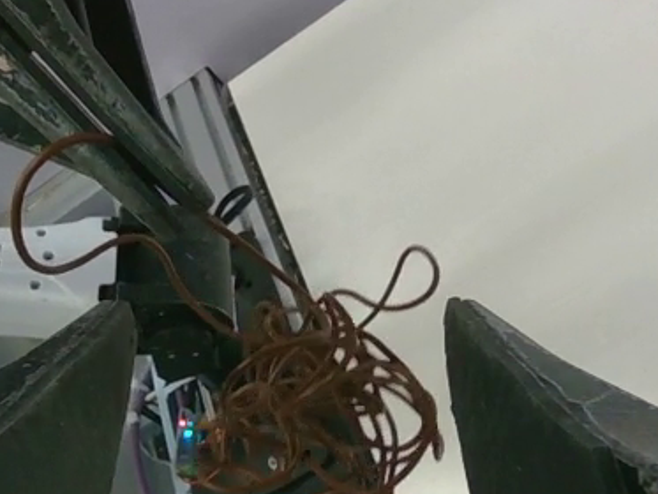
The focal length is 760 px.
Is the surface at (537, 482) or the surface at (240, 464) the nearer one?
the surface at (537, 482)
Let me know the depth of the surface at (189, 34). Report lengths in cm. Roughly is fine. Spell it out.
seventy centimetres
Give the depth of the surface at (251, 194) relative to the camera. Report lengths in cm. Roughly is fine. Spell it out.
fifty-seven centimetres
